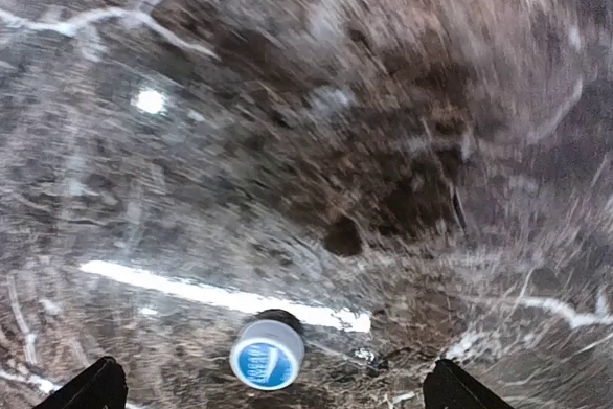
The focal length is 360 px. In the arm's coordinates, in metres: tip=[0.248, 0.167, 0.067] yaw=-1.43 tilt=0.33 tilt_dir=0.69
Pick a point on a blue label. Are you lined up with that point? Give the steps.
Blue label: pixel (266, 366)
Where the gripper would land: (301, 300)
Gap right in the picture ≈ -0.013 m
Gap up in the picture ≈ -0.026 m
Picture right, in the arm's axes = (cos(yaw), sin(yaw)) = (cos(-1.43), sin(-1.43)) = (0.140, -0.990)
Picture up, in the arm's axes = (-sin(yaw), cos(yaw)) = (0.990, 0.140)
Move = gap right × picture right + gap up × picture up = -0.013 × (0.140, -0.990) + (-0.026) × (0.990, 0.140) = (-0.028, 0.009) m
Target = tip + move = (0.248, 0.167) + (-0.028, 0.009) = (0.220, 0.176) m
Distance to move = √((-0.028)² + 0.009²) = 0.029 m
Lined up (within 0.02 m)? 0.029 ≥ 0.02, so no
